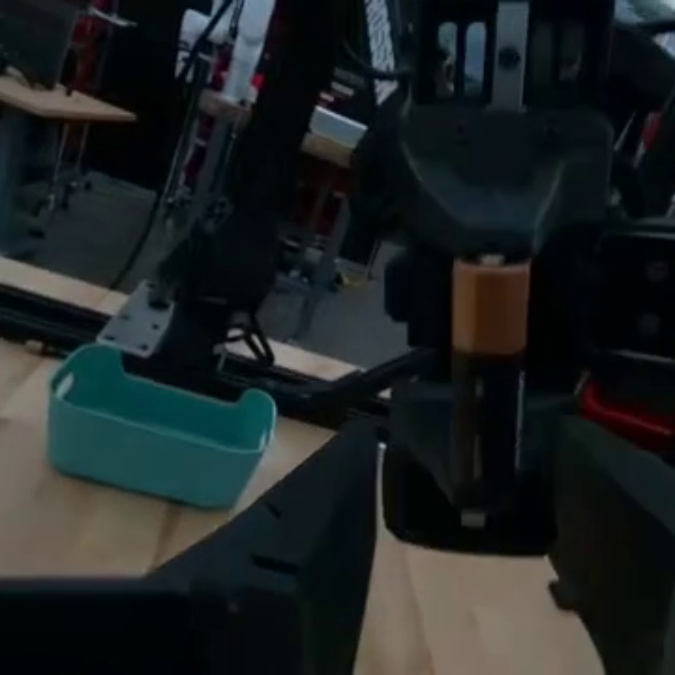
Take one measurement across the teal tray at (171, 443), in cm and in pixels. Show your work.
Physical size ≈ 13.9 cm
Opposite edges: (51, 401), (262, 455)
Size in the image = sqrt((262 - 51)^2 + (455 - 401)^2) = 218 px
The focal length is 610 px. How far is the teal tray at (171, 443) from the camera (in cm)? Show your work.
Depth = focal length * physical size / size in the image = 610 * 13.9 / 218 = 38.9 cm
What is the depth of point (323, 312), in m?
3.264
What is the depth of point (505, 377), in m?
0.116
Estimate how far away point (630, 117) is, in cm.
26.6
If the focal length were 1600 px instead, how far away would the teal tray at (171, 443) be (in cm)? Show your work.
Depth = focal length * physical size / size in the image = 1600 * 13.9 / 218 = 102.0 cm
